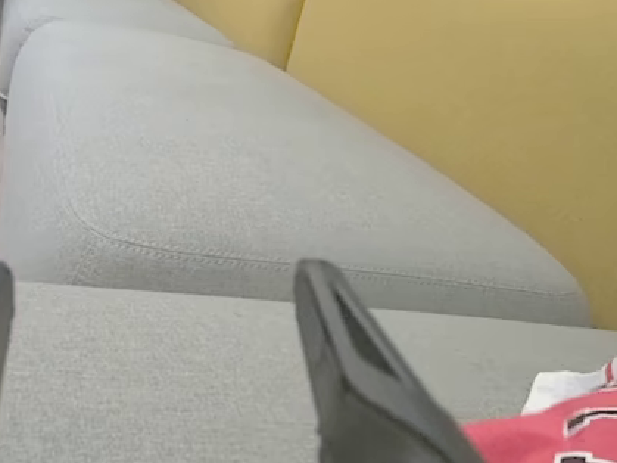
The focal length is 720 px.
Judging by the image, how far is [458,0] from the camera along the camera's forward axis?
3.813 feet

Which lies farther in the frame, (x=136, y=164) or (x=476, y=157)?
(x=476, y=157)

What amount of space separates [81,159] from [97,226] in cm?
13.4

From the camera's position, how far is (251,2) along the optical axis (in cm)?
186.6

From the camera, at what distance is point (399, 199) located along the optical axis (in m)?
0.79

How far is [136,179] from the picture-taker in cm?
65.5

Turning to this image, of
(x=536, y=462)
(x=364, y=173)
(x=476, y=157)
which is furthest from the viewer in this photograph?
(x=476, y=157)

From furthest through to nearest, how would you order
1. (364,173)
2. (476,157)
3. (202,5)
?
(202,5) → (476,157) → (364,173)

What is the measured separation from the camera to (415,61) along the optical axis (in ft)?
4.02

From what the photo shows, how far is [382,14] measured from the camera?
134.9 centimetres

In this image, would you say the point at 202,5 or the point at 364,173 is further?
the point at 202,5

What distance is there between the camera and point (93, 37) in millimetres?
1262

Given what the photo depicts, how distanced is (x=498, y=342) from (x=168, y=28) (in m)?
1.39

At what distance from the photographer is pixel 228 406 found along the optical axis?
0.32 metres

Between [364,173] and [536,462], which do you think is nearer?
[536,462]

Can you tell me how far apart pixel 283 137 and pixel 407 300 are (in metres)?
0.28

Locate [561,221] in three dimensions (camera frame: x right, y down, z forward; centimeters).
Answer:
(28.4, -1.1, 90.8)

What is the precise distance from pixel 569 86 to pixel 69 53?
72.7 cm

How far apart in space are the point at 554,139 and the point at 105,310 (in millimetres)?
703

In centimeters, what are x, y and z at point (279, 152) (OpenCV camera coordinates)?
(-3.4, -8.6, 80.3)

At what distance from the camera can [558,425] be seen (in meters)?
0.29

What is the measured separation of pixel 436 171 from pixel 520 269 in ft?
0.91

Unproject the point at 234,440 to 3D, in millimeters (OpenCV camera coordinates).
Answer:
(-31, 87, 300)
